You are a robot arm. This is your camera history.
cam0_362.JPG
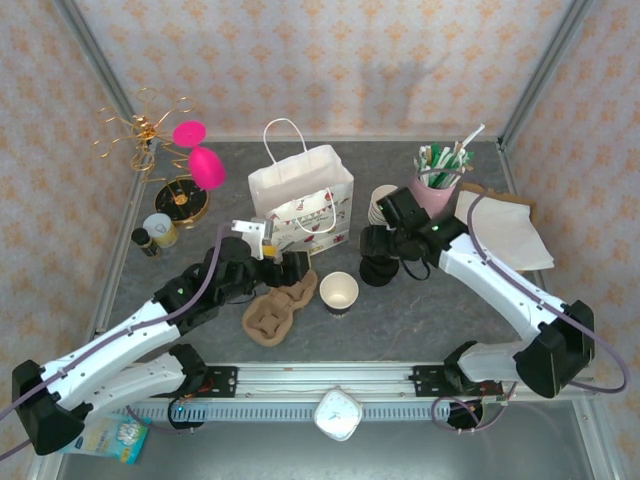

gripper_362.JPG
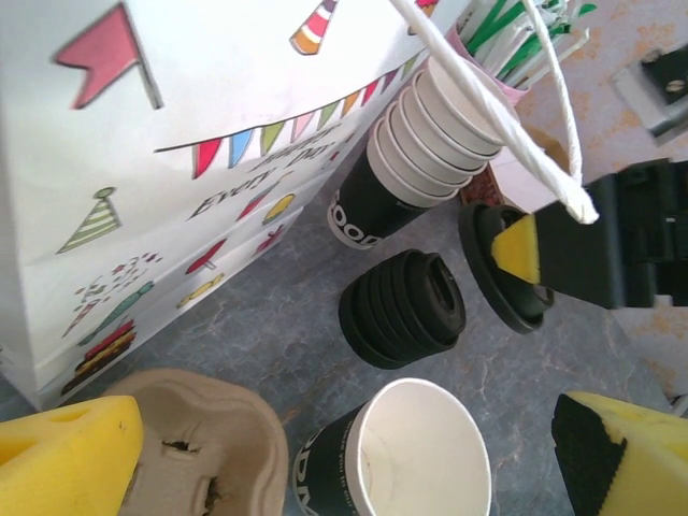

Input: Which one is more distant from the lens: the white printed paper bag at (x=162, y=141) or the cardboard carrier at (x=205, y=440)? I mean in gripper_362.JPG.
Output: cardboard carrier
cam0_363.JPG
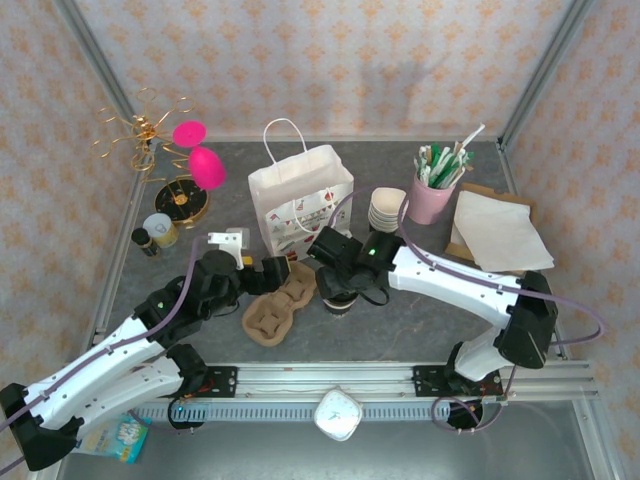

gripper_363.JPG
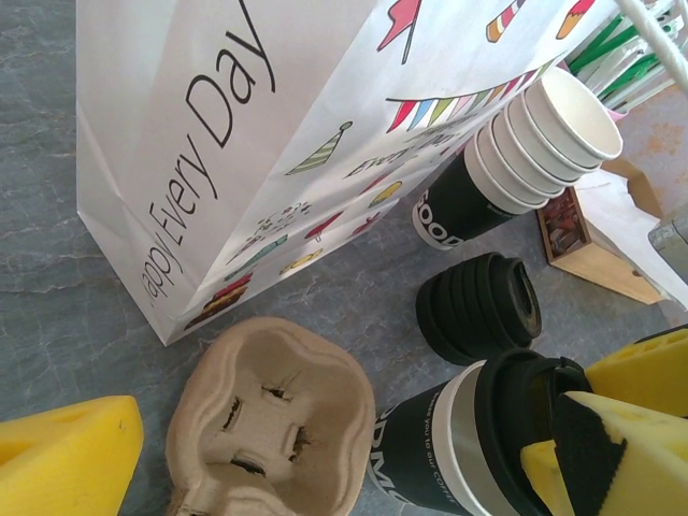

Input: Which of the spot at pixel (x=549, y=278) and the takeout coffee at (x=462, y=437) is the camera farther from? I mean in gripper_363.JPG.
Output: spot at pixel (x=549, y=278)
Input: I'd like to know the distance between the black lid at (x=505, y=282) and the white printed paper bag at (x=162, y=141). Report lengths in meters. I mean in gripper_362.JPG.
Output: 0.199
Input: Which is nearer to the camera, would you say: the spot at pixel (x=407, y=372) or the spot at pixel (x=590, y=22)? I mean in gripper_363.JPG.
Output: spot at pixel (x=590, y=22)
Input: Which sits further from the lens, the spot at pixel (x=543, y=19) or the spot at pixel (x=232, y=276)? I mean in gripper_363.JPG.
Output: spot at pixel (x=232, y=276)
